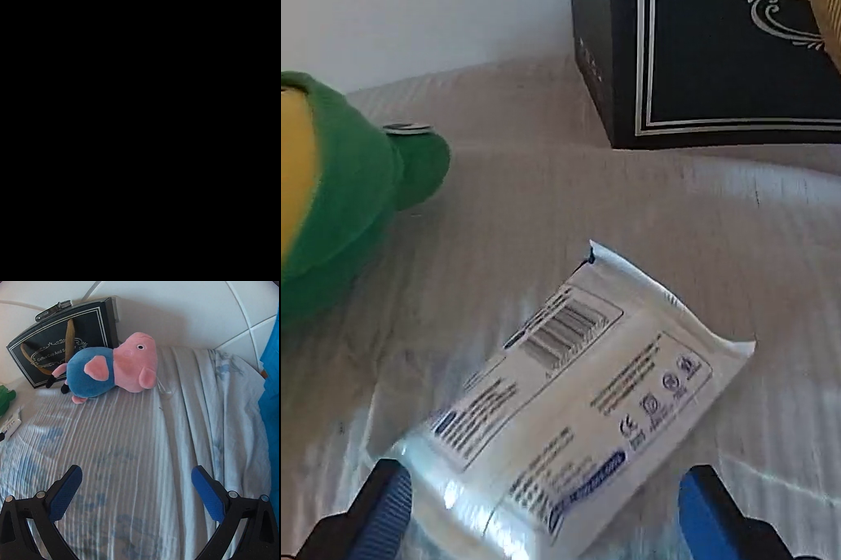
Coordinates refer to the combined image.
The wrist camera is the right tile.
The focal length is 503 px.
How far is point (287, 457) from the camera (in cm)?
16.4
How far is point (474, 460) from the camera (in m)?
0.136
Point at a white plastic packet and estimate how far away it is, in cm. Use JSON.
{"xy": [575, 407], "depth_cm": 14.1}
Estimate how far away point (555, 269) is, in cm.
19.6
